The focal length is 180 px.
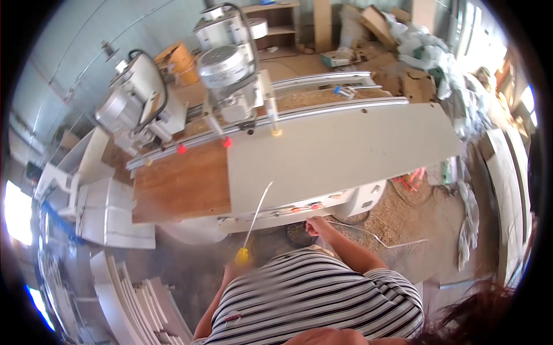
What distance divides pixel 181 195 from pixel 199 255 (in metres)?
0.901

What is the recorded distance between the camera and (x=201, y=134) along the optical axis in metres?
0.716

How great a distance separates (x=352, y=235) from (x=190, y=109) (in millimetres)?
1457

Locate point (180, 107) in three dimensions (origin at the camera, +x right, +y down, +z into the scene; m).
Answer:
(-0.501, -0.355, 0.825)

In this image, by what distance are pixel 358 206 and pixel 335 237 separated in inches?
16.38

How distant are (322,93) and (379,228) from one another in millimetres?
1141

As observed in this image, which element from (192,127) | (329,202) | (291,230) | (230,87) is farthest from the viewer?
(291,230)

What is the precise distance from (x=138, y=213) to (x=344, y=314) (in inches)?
41.71

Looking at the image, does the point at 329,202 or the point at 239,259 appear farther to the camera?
the point at 329,202

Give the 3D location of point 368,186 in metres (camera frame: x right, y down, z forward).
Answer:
(0.439, 0.066, 0.723)

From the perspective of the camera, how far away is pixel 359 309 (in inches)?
6.38

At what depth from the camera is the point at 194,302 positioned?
113.7 cm

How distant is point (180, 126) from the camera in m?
0.829

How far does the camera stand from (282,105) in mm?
831

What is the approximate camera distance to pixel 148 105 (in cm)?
53.4

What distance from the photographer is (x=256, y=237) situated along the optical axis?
1.290 m

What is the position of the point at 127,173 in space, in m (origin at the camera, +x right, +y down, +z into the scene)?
(-0.939, 0.003, 0.855)

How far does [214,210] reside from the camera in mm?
702

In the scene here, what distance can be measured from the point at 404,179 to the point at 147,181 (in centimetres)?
195.8

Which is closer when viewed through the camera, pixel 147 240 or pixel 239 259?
pixel 239 259

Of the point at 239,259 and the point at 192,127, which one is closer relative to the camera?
the point at 239,259

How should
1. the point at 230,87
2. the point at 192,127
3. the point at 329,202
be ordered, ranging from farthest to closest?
the point at 192,127 > the point at 329,202 > the point at 230,87

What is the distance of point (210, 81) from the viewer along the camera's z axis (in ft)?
1.427
